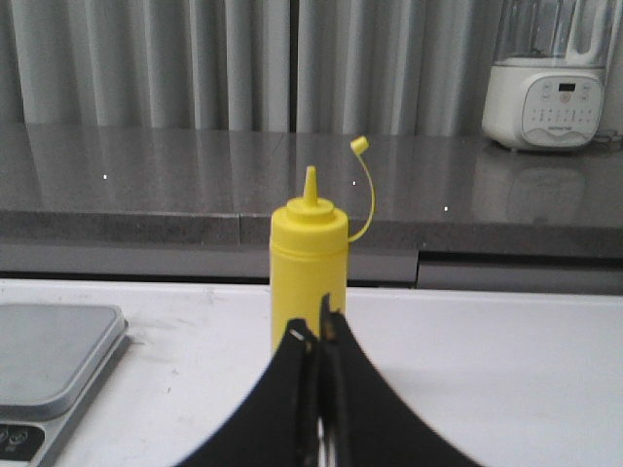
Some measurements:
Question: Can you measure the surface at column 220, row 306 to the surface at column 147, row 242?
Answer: 12.7 cm.

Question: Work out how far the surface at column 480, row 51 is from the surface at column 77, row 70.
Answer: 95.5 cm.

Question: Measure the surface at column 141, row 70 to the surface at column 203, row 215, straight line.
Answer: 72.7 cm.

